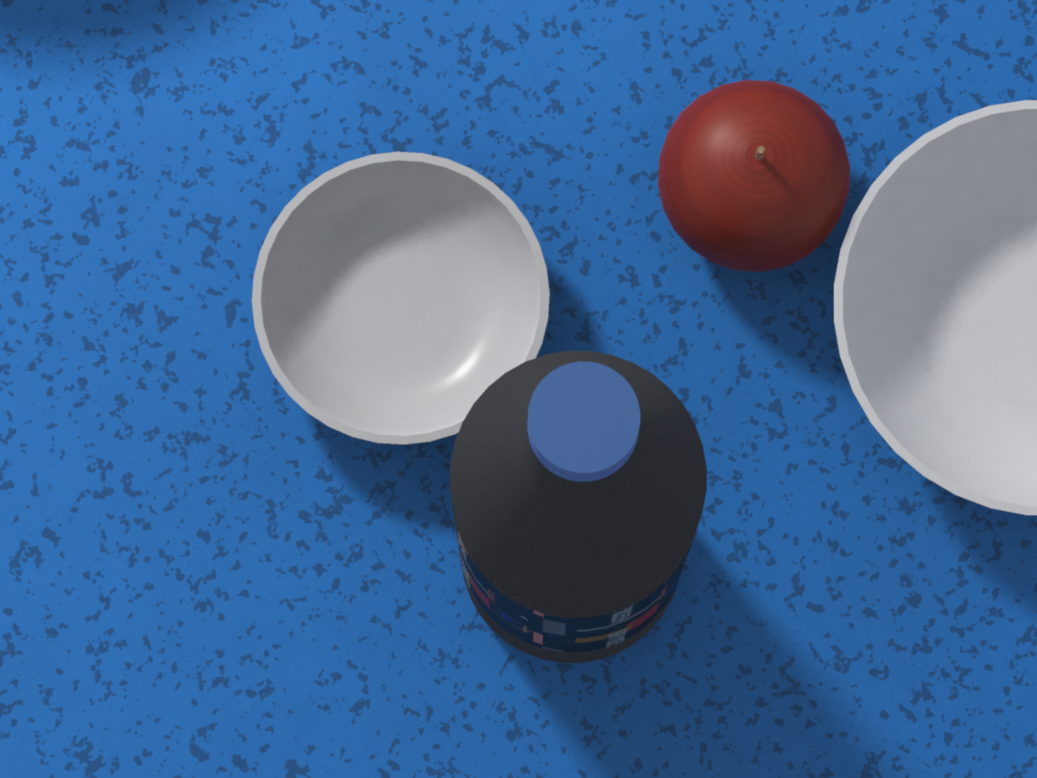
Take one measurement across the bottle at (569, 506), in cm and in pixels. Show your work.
Real span ~ 7.3 cm
Endpoints: (453, 506), (702, 506)
Span in pixels = 702 - 453 = 249 px
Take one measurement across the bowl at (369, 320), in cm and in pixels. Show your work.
Real span ~ 10.0 cm
Endpoints: (291, 396), (503, 192)
Span in pixels = sqrt((503 - 291)**2 + (396 - 192)**2) = 294 px
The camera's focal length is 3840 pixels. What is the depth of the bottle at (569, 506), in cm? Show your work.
Depth = focal length * real span / span in pixels = 3840 * 7.3 / 249 = 112.6 cm
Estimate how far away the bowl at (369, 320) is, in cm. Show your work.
Depth = focal length * real span / span in pixels = 3840 * 10.0 / 294 = 130.6 cm
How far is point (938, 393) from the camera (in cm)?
131.9
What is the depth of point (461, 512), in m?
1.128
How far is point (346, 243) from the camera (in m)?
1.329
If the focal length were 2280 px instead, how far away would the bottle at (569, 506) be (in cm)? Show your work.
Depth = focal length * real span / span in pixels = 2280 * 7.3 / 249 = 66.8 cm
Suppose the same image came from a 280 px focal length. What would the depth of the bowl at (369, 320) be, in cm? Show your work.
Depth = focal length * real span / span in pixels = 280 * 10.0 / 294 = 9.5 cm
